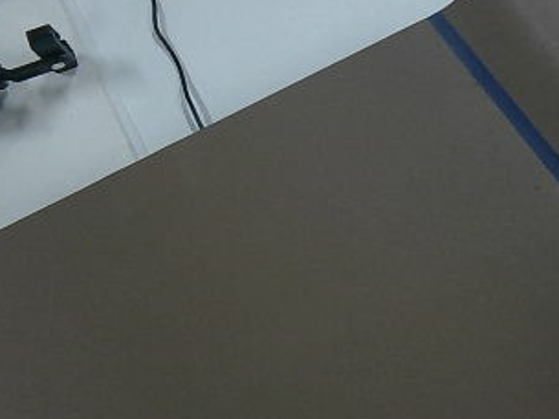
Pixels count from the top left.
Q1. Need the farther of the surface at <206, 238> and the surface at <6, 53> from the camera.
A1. the surface at <6, 53>

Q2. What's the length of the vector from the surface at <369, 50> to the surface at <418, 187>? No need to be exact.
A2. about 106 mm

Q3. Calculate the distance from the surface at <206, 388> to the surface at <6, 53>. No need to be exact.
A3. about 403 mm

